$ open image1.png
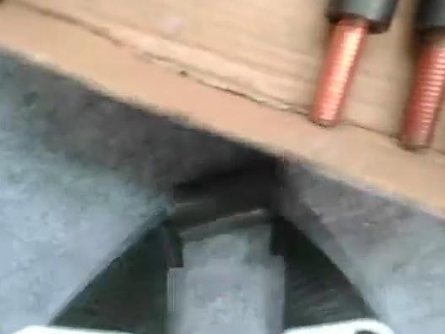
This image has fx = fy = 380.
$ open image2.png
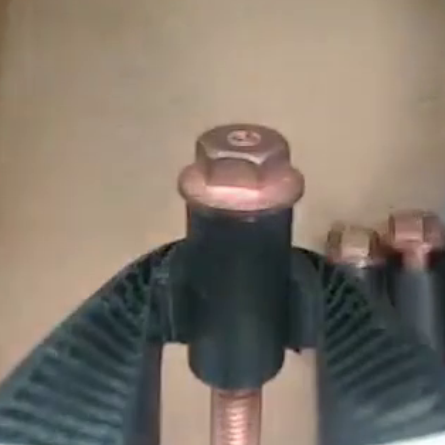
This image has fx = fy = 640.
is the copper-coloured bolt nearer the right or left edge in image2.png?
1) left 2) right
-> 2
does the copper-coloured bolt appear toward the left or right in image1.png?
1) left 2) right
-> 2
